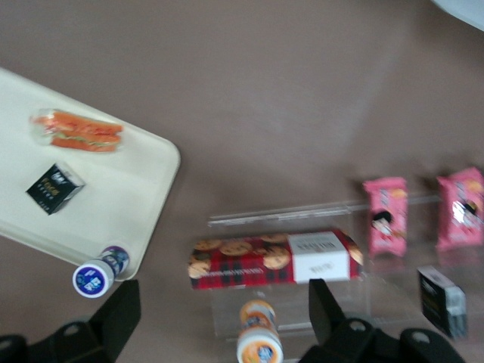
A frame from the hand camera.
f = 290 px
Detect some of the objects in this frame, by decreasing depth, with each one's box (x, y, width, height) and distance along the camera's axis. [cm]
1. clear plastic tray: [207, 195, 277, 168], 51.5 cm
2. white tray: [0, 68, 180, 212], 49.9 cm
3. wrapped sandwich: [30, 110, 93, 42], 47.2 cm
4. black small box: [26, 163, 59, 52], 46.8 cm
5. pink snack packet: [437, 168, 47, 83], 42.7 cm
6. pink snack packet: [363, 177, 45, 81], 42.7 cm
7. red cookie box: [188, 229, 175, 60], 39.2 cm
8. black small box: [418, 266, 49, 72], 37.1 cm
9. orange label bottle: [237, 300, 46, 63], 34.8 cm

